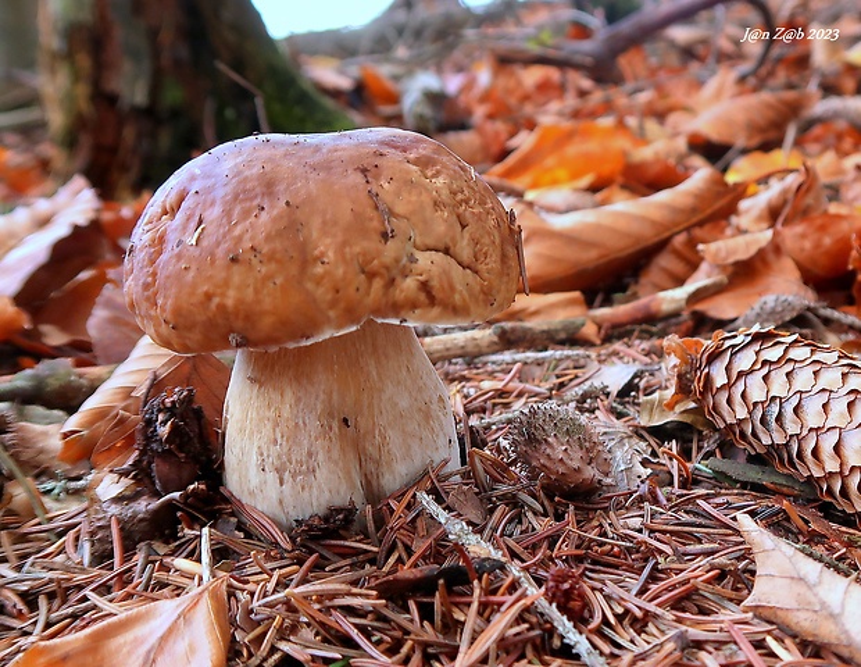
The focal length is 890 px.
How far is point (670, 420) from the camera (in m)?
0.20
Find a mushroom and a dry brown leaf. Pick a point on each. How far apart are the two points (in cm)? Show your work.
Mushroom: pixel (322, 303), depth ≈ 15.8 cm
Dry brown leaf: pixel (618, 234), depth ≈ 28.2 cm
Difference across the image ≈ 8.3 cm
Depth difference = 28.2 − 15.8 = 12.4 cm
Total distance = √(difference across the image² + depth difference²) = √(8.3² + 12.4²) = 14.9 cm
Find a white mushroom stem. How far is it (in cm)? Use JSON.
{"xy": [335, 423], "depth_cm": 18.0}
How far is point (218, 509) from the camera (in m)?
0.19
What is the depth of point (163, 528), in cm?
18.2
